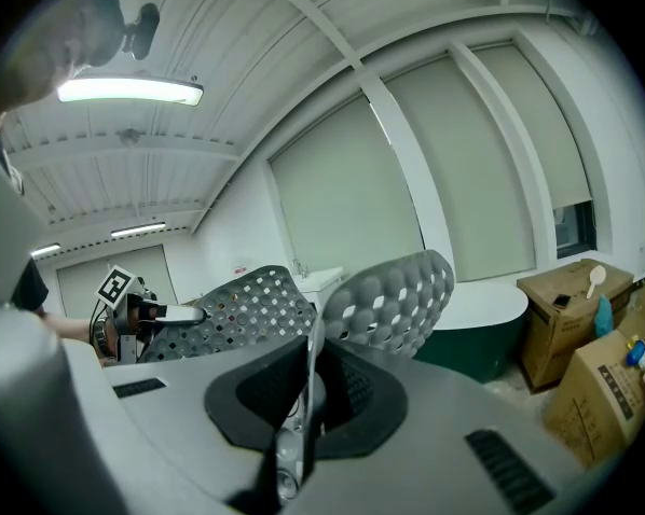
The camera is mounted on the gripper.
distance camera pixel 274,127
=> approx. 70.6 inches
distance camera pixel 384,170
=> approx. 55.3 inches
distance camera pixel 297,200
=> approx. 80.6 inches
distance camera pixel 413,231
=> approx. 54.5 inches
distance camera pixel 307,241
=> approx. 81.8 inches
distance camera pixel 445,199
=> approx. 46.1 inches
